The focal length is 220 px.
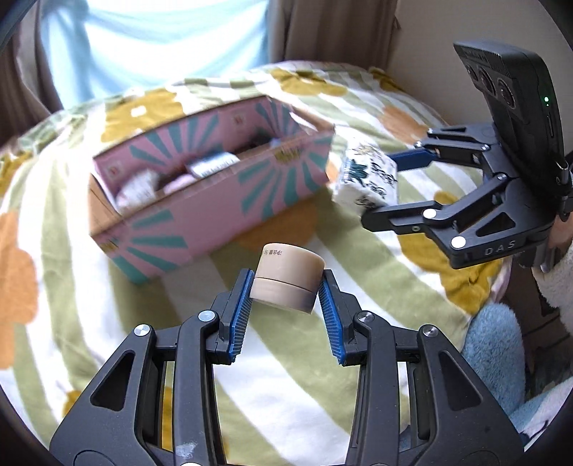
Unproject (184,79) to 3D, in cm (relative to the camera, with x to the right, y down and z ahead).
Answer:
(-33.5, -49.1, 53.5)

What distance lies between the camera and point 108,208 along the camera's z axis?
21.2cm

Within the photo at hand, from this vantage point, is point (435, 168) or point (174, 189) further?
point (435, 168)

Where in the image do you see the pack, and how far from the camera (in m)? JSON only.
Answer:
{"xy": [367, 179], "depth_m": 0.137}

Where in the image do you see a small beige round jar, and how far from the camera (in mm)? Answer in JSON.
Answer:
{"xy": [286, 276], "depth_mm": 96}

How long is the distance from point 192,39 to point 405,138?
964 millimetres

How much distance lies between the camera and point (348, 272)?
0.28 m

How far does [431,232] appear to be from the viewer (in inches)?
4.14

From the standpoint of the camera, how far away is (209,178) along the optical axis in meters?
0.19

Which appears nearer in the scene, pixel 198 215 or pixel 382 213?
pixel 382 213

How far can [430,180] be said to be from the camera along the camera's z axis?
1.219 ft

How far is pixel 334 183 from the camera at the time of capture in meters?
0.34

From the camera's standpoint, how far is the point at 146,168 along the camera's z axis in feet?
0.91

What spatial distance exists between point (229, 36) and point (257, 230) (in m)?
1.02

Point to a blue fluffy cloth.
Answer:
(491,341)

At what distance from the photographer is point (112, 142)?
1.155 ft

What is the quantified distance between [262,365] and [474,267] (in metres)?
0.36

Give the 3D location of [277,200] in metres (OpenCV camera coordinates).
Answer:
(-0.011, -0.041, 0.283)

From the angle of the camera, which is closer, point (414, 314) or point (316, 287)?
point (316, 287)

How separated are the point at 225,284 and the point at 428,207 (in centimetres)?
21.6
